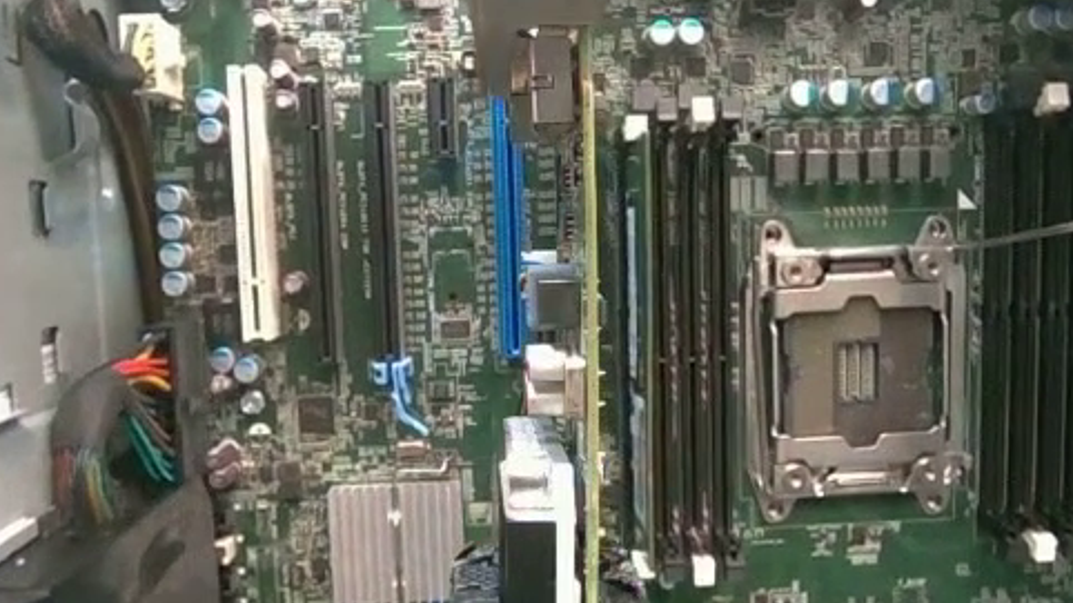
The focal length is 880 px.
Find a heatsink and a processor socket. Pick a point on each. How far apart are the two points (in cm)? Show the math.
Heatsink: pixel (395, 544), depth ~ 29.3 cm
Processor socket: pixel (855, 363), depth ~ 29.5 cm
Gap across the image ~ 16.6 cm
Depth gap = 29.5 - 29.3 = 0.2 cm
Distance = sqrt(gap across the image**2 + depth gap**2) = sqrt(16.6**2 + 0.2**2) = 16.6 cm
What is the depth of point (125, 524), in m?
0.22
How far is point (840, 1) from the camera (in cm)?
28.5
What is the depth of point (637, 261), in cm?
27.2
